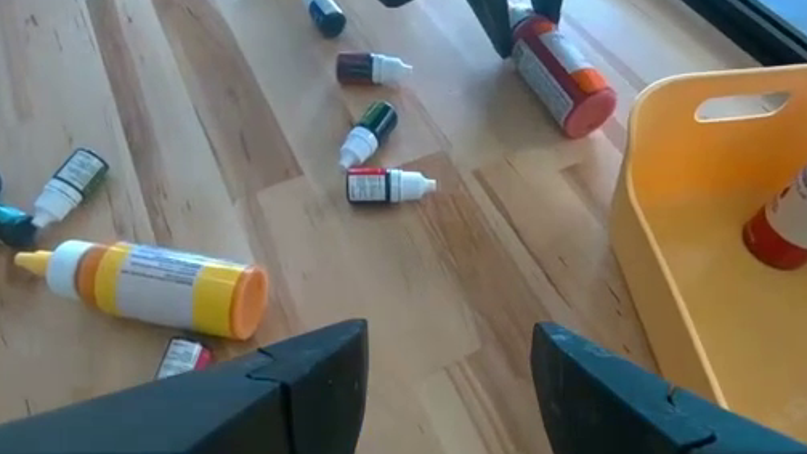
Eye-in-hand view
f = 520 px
In reality, the yellow-labelled bottle @ (164, 286) is 3 centimeters wide.
The object referred to as the yellow-labelled bottle @ (164, 286) is roughly 12 centimeters long.
